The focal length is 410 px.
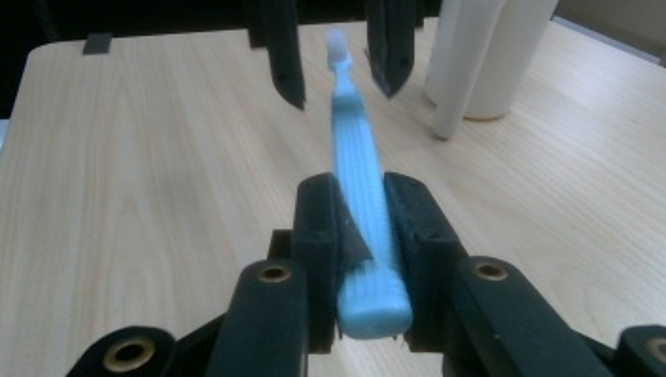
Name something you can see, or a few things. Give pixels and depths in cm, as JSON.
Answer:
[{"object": "white cup", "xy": [492, 33], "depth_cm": 24.0}, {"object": "light blue toothbrush", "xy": [356, 188], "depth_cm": 10.1}]

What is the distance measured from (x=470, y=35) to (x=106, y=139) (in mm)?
226

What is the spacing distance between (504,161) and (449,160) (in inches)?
1.46

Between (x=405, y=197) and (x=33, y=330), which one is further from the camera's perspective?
(x=33, y=330)

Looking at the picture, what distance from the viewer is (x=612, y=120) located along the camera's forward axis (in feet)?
1.081

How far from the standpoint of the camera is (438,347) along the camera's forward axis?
0.258ft

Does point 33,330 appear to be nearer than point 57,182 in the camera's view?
Yes

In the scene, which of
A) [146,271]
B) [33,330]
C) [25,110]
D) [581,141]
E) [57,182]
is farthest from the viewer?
[581,141]

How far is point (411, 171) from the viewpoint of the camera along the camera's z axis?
253 mm

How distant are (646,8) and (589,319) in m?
1.625

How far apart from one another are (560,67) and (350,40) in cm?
20.9

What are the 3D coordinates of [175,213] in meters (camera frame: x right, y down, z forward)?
(-0.081, 0.012, 0.207)

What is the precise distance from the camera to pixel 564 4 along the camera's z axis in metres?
1.593

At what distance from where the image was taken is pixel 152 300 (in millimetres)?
168

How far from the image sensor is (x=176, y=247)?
0.190m

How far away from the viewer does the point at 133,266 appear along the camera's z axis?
180 millimetres

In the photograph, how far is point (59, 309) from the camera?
0.160 metres

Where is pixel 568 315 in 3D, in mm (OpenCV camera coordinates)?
(102, 55, 182)
